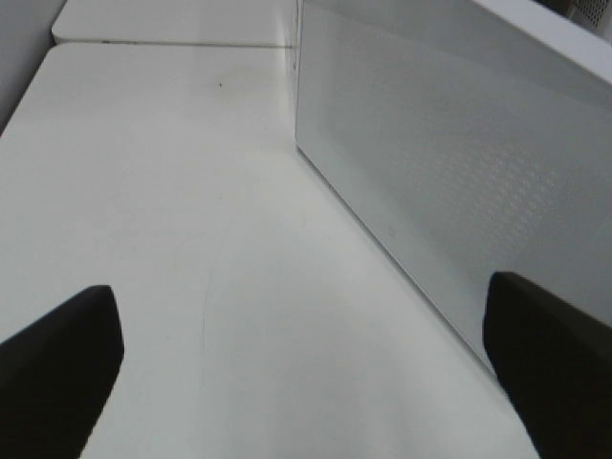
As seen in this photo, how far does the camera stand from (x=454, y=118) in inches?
12.67

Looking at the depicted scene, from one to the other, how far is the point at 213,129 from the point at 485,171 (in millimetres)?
354

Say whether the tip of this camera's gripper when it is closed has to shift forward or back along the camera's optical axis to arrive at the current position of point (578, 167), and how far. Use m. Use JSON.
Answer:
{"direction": "forward", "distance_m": 0.136}

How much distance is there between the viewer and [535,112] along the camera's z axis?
267 millimetres

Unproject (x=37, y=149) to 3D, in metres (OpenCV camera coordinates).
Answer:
(-0.299, -0.066, 0.534)

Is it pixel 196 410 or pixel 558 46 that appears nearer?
pixel 558 46

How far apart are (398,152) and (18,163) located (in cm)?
41.0

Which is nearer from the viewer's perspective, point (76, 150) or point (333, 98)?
point (333, 98)

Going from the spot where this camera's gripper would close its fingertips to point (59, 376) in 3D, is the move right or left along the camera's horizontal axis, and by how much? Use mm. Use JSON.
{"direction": "left", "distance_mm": 48}

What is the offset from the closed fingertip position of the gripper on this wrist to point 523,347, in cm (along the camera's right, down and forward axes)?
(4.8, -0.1, -1.6)

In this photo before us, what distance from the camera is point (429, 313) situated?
421 millimetres

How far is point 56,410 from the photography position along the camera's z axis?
3.66 inches

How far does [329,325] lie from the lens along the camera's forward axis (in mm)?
406

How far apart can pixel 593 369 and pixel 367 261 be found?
0.37m

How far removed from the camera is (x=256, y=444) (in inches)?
13.40

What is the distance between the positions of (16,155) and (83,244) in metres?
0.16

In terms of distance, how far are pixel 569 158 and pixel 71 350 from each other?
257 millimetres

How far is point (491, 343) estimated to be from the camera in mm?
119

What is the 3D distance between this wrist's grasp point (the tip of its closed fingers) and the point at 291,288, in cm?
31.1

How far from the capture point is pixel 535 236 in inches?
11.70

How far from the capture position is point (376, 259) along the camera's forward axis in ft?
1.49

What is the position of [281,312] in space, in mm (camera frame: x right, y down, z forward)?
(-20, 91, 412)

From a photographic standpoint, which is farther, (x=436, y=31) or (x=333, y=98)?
(x=333, y=98)

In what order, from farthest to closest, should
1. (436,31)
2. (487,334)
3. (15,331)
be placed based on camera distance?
(15,331)
(436,31)
(487,334)

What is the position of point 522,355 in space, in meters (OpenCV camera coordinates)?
(0.048, 0.032, 0.105)

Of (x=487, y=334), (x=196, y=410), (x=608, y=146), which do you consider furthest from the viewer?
(x=196, y=410)

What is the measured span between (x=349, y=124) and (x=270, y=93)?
22.8 cm
